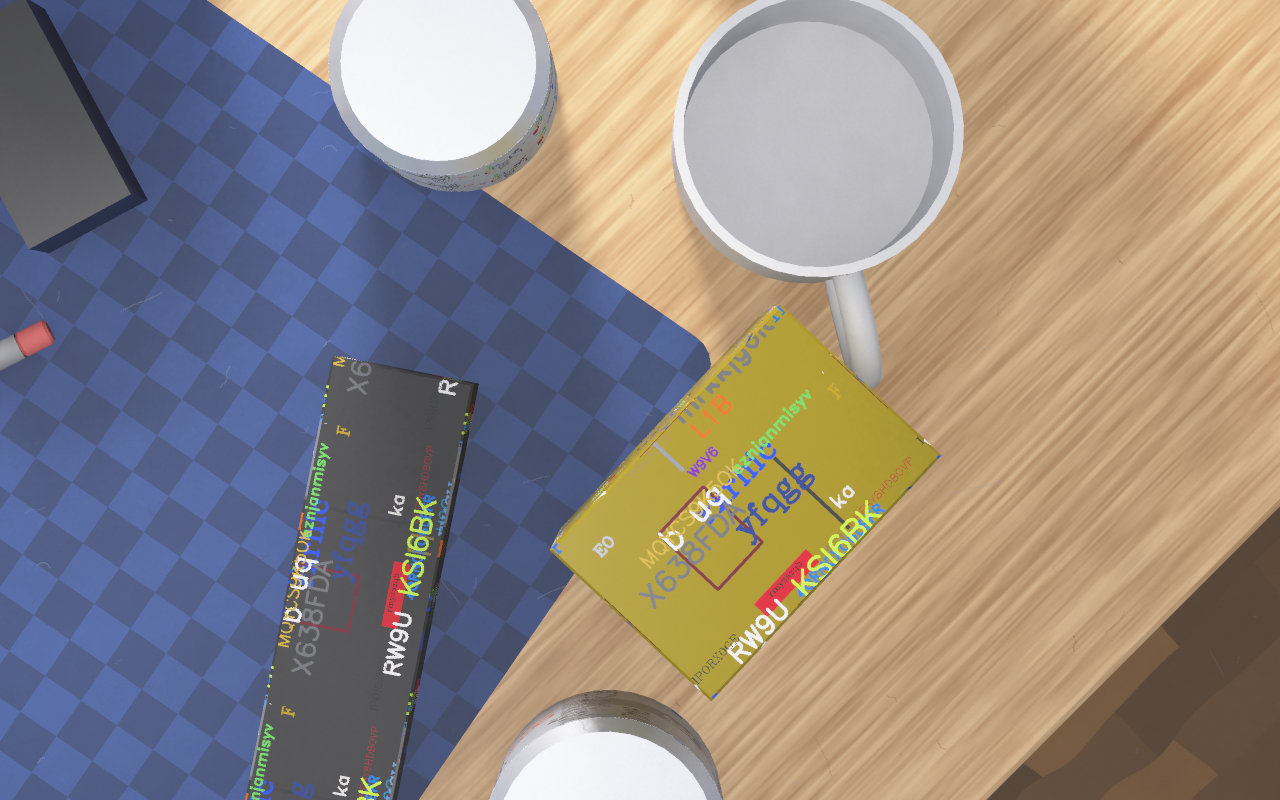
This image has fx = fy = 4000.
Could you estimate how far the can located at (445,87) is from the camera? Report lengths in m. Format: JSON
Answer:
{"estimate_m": 1.19}
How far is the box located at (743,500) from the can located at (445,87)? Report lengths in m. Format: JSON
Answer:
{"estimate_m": 0.16}
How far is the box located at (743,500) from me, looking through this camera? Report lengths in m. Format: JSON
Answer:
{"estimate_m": 1.14}
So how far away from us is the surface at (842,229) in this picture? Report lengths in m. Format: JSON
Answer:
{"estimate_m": 1.30}
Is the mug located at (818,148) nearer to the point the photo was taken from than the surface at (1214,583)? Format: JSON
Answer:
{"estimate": true}
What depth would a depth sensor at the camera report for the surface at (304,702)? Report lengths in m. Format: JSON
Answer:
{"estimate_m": 1.27}
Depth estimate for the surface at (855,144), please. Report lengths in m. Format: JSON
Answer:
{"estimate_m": 1.30}
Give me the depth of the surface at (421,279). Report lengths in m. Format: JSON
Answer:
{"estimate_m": 1.31}
